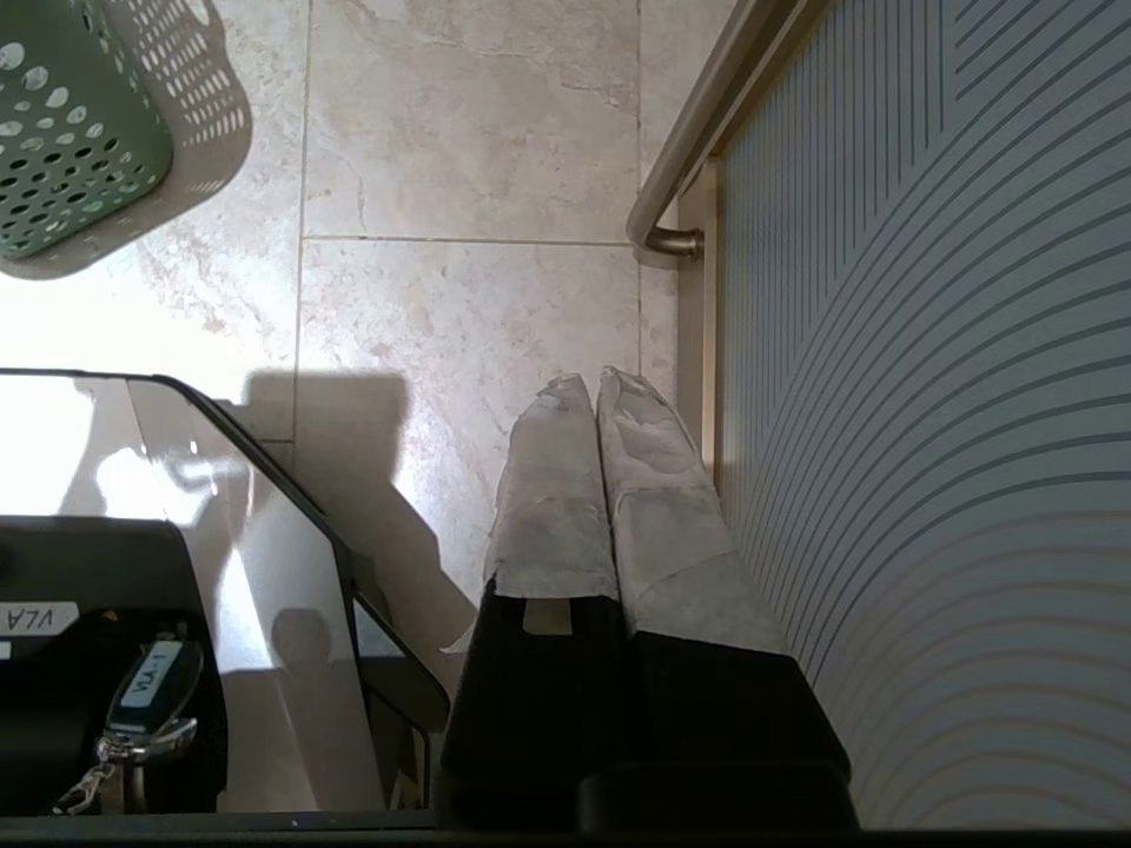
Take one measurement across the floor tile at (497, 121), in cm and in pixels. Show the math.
True size ~ 32.2 cm
Edges: (310, 121), (636, 121)
Apparent size = 636 - 310 = 326 px
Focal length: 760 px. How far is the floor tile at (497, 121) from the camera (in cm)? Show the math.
Depth = focal length * true size / apparent size = 760 * 32.2 / 326 = 75.1 cm
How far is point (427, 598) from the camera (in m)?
0.718
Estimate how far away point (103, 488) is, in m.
0.470
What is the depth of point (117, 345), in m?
0.717
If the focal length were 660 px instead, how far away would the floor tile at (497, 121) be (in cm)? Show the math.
Depth = focal length * true size / apparent size = 660 * 32.2 / 326 = 65.2 cm
